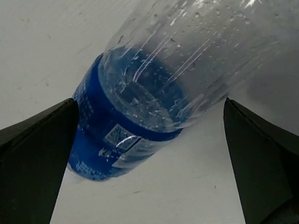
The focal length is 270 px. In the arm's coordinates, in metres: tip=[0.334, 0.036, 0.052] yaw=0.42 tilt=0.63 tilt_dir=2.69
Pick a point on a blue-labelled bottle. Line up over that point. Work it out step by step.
Blue-labelled bottle: at (169, 72)
Going straight down, the gripper lands at: (150, 106)
Gap right in the picture: about 0.003 m
Gap up in the picture: about 0.015 m
Picture right, in the arm's axes = (cos(yaw), sin(yaw)) = (cos(0.42), sin(0.42)) = (0.913, 0.408)
Picture up, in the arm's axes = (-sin(yaw), cos(yaw)) = (-0.408, 0.913)
Move = gap right * picture right + gap up * picture up = 0.003 * (0.913, 0.408) + 0.015 * (-0.408, 0.913) = (-0.003, 0.015) m
Goal = tip + move = (0.334, 0.036) + (-0.003, 0.015) = (0.331, 0.051) m
Length of the move = sqrt((-0.003)^2 + 0.015^2) = 0.015 m
Lined up before the move (within 0.02 m)? 0.015 < 0.02, so yes
